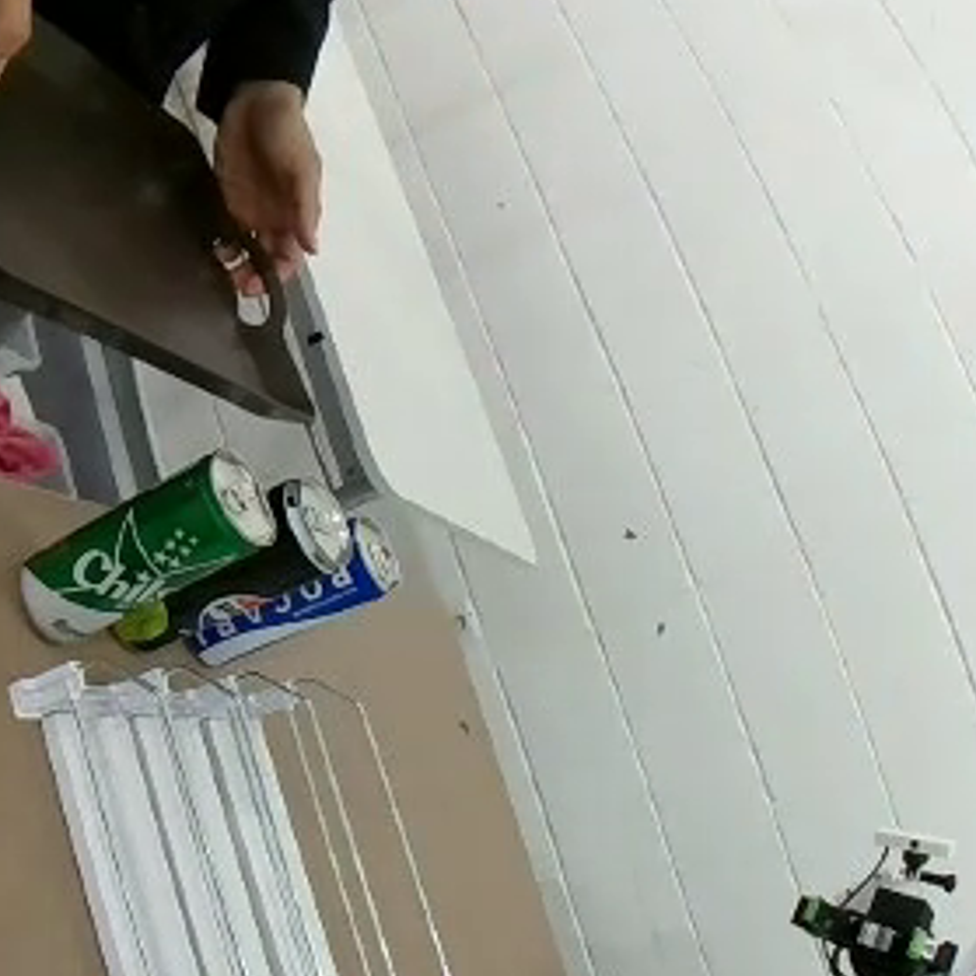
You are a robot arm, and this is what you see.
(1) Which is farther away in this picture, the rack near (232,806) or the can near (208,515)?
Solution: the rack
(2) Could you tell me the width of the can near (208,515)? Use centimetres.
Solution: around 4.9 cm
(3) Determine the distance from the rack near (232,806) to the can near (208,515). Use centimetres.
Solution: around 21.3 cm
